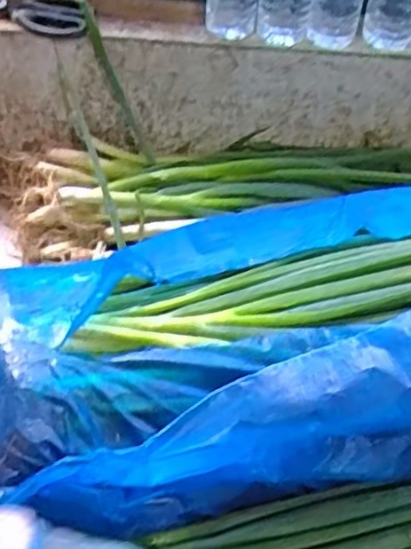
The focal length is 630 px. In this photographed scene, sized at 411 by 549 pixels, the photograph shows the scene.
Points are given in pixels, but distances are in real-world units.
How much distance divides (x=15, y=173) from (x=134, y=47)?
21.8 centimetres

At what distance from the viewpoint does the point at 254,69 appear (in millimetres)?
805

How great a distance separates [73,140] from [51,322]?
410mm

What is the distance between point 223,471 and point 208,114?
533 mm

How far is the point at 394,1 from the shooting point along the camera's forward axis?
2.676ft

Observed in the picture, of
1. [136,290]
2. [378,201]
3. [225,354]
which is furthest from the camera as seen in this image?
[378,201]

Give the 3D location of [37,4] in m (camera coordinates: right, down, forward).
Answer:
(-0.203, -0.326, 0.775)

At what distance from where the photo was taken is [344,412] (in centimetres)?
44.6

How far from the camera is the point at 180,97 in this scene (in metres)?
0.820

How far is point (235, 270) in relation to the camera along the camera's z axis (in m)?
0.542

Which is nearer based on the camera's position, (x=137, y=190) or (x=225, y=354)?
(x=225, y=354)

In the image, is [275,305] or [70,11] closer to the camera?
[275,305]

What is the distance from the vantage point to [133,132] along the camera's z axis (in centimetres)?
85.0

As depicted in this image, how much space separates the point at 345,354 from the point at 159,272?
0.569ft

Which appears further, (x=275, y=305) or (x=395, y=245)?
(x=395, y=245)

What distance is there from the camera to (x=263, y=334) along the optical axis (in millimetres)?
483

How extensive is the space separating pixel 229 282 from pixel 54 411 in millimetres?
176

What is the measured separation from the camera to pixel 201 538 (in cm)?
48.9

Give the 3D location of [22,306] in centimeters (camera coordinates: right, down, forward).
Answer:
(-14.6, 2.6, 50.5)

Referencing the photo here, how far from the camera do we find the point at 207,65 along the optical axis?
2.599 feet

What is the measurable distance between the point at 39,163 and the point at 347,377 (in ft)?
1.610

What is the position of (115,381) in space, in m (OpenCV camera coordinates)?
(-0.067, 0.081, 0.471)

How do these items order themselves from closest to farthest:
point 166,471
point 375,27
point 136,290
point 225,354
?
point 166,471
point 225,354
point 136,290
point 375,27
